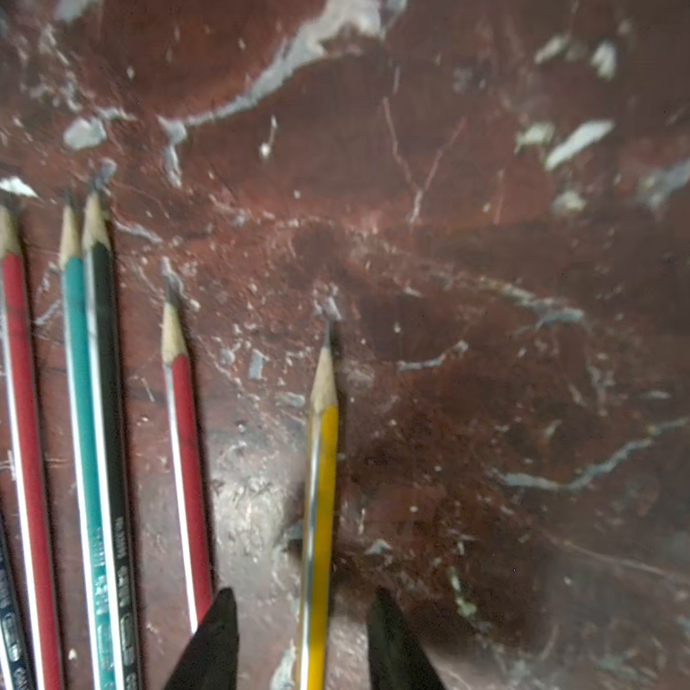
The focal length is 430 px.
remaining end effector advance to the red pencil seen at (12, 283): 5.5 centimetres
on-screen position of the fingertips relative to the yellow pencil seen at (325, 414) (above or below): below
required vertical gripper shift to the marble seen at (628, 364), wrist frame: 4.9 centimetres up
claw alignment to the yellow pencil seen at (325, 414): 0.5 centimetres right / 3.1 centimetres up
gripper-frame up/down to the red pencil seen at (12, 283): 5.4 centimetres up
